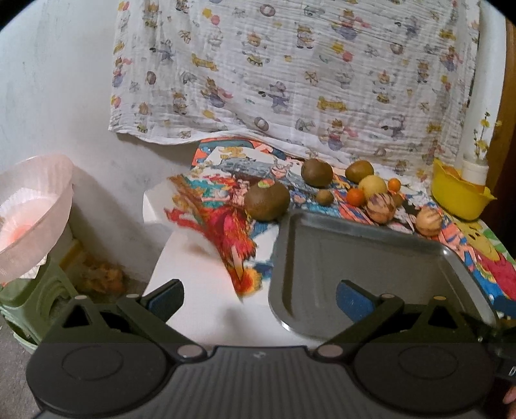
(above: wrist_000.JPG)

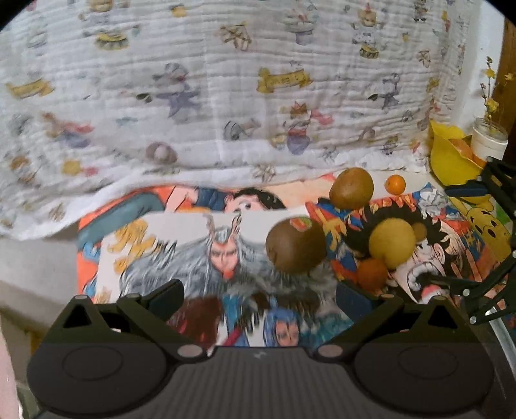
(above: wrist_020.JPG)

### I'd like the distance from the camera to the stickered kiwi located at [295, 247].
21.6 cm.

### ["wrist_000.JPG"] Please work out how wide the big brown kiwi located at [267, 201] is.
5.8 cm.

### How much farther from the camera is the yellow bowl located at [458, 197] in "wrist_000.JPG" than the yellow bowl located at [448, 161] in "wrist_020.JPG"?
10.0 cm.

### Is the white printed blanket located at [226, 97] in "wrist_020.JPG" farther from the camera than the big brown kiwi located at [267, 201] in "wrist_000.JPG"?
No.

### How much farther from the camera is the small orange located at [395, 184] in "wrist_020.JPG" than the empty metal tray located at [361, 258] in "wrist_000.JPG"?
5.4 cm.

